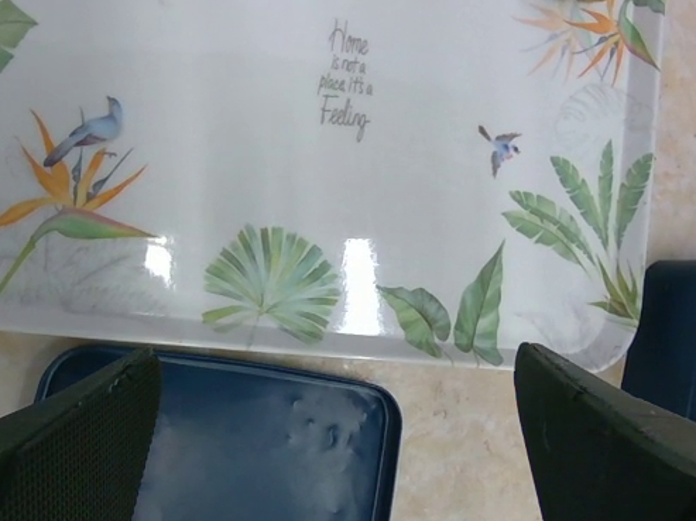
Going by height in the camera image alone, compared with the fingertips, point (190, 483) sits lower.
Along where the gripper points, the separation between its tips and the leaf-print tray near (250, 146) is 6.8 inches.
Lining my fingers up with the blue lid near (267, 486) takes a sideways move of 1.5 inches left.
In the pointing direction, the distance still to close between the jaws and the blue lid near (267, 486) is 1.7 inches.
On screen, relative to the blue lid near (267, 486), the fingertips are higher.
